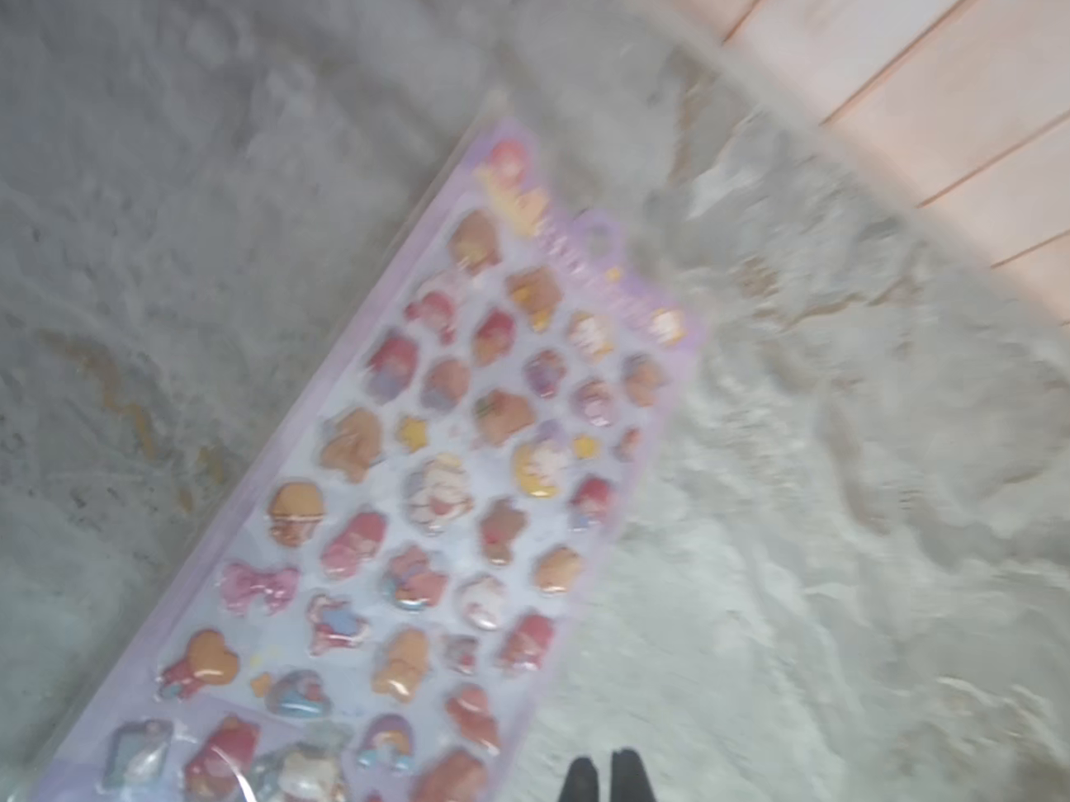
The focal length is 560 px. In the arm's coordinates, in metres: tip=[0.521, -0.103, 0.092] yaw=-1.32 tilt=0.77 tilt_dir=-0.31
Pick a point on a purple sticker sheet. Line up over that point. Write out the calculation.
Purple sticker sheet: at (298, 733)
Spot straight below the gripper: (491, 693)
Error right in the image ≈ -0.049 m
Error up in the image ≈ -0.004 m
Image right, in the arm's axes = (cos(yaw), sin(yaw)) = (cos(-1.32), sin(-1.32)) = (0.248, -0.969)
Image up, in the arm's axes = (-sin(yaw), cos(yaw)) = (0.969, 0.248)
Move = error right * image right + error up * image up = -0.049 * (0.248, -0.969) + (-0.004) * (0.969, 0.248) = (-0.016, 0.046) m
New position = tip + move = (0.521, -0.103) + (-0.016, 0.046) = (0.505, -0.057) m
Length of the move = sqrt((-0.016)^2 + 0.046^2) = 0.049 m
Already lined up (within 0.02 m)? 0.049 >= 0.02, so no
